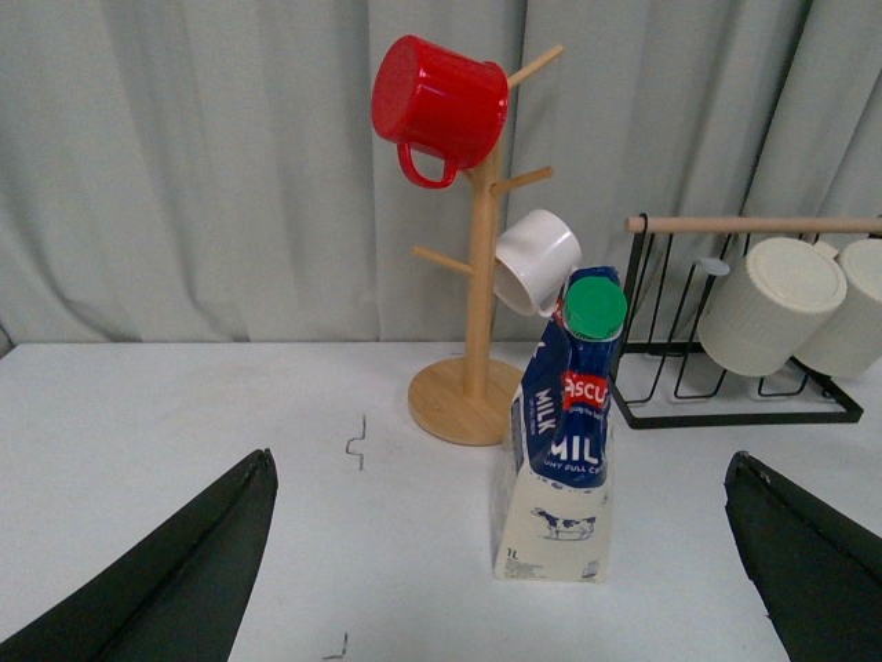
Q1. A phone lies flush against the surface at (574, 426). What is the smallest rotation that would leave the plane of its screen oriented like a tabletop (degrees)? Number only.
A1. 74

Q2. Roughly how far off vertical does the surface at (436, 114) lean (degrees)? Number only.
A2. 11

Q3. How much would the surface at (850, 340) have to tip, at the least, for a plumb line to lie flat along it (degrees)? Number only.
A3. 18

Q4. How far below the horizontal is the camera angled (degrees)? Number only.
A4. 30

